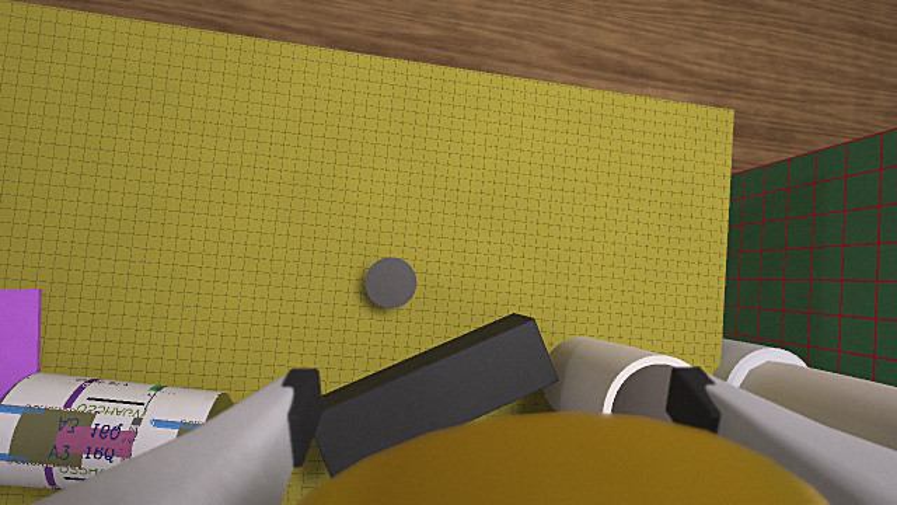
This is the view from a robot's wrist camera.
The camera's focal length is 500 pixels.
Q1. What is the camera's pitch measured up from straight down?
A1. About 9 degrees

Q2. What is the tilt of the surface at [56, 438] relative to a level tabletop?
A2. About 11 degrees

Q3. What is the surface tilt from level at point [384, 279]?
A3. About 0 degrees

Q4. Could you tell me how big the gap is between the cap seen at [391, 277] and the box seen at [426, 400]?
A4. About 0.040m

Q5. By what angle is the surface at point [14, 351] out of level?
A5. About 0 degrees

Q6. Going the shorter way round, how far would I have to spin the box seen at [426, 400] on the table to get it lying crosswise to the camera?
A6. About 22 degrees

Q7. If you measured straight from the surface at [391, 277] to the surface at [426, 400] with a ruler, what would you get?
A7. About 0.093m

